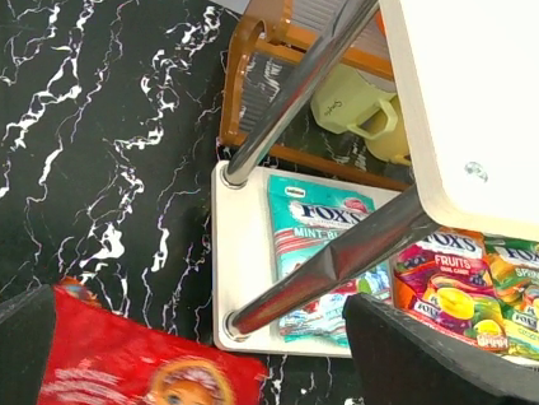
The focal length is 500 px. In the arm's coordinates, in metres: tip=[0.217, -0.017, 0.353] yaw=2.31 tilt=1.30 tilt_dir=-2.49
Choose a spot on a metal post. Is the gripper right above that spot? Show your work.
Metal post: at (359, 8)
Going straight down, the gripper lands at: (93, 396)
Offset right in the image ≈ 0.117 m
Offset up in the image ≈ 0.218 m
Image right, in the arm's axes = (cos(yaw), sin(yaw)) = (cos(2.31), sin(2.31)) = (-0.674, 0.739)
Image up, in the arm's axes = (-sin(yaw), cos(yaw)) = (-0.739, -0.674)
Move = offset right · image right + offset up · image up = 0.117 · (-0.674, 0.739) + 0.218 · (-0.739, -0.674) = (-0.240, -0.060) m
Target = tip + move = (0.217, -0.017) + (-0.240, -0.060) = (-0.023, -0.077) m
Distance to move = √((-0.240)² + (-0.060)²) = 0.247 m
Lined up (within 0.02 m)? 0.247 ≥ 0.02, so no
